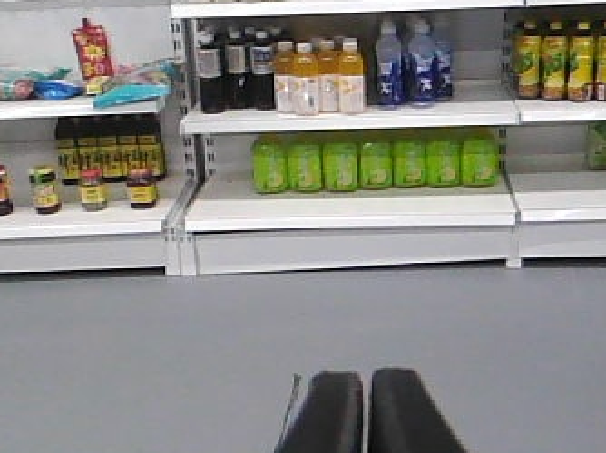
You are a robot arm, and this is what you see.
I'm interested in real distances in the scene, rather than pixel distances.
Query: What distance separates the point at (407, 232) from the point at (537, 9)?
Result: 0.7 meters.
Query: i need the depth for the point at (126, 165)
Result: 2.6 meters.
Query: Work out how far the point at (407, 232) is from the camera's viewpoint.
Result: 2.3 meters.
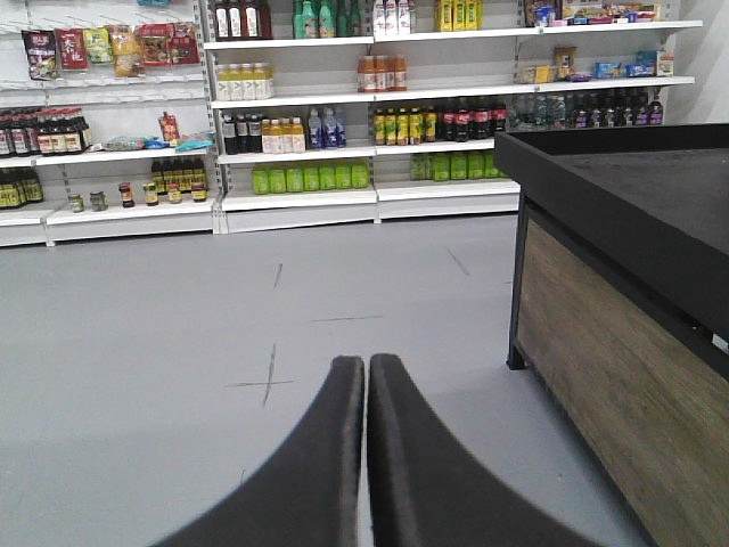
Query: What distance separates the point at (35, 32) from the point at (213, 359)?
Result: 2.3 meters.
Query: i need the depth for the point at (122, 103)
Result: 3.2 meters.
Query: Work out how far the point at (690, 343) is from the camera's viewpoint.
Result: 0.9 meters.
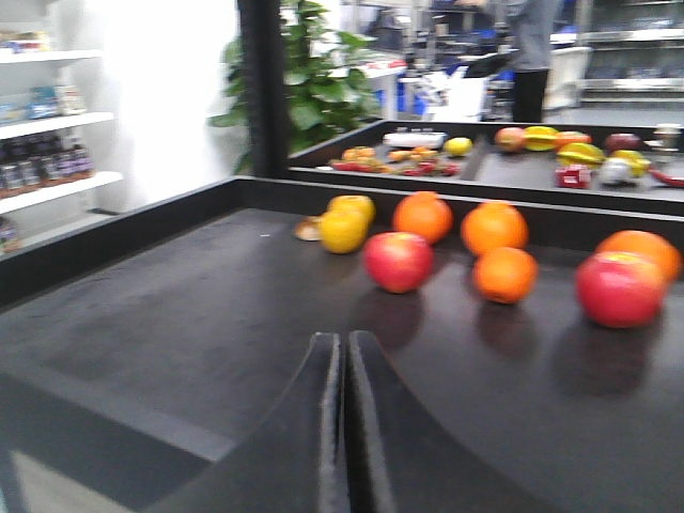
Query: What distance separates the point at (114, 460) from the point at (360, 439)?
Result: 0.5 meters.
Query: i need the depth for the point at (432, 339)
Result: 0.7 meters.
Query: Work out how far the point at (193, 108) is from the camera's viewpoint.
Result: 2.7 meters.
